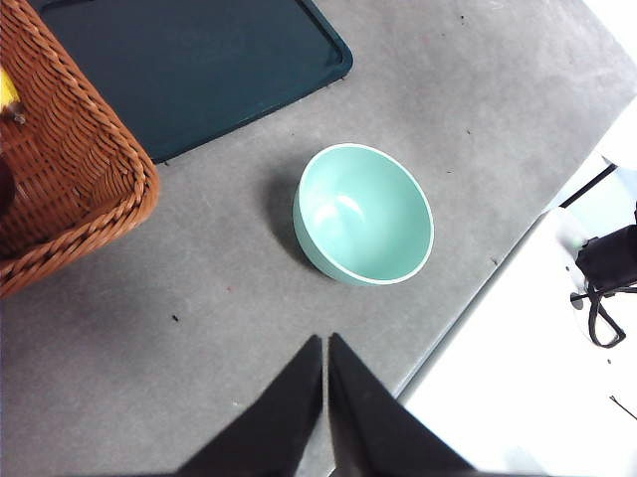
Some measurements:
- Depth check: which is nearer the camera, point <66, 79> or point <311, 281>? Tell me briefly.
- Closer: point <66, 79>
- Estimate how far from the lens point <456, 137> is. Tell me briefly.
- The depth is 0.516 metres.
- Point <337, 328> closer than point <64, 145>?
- no
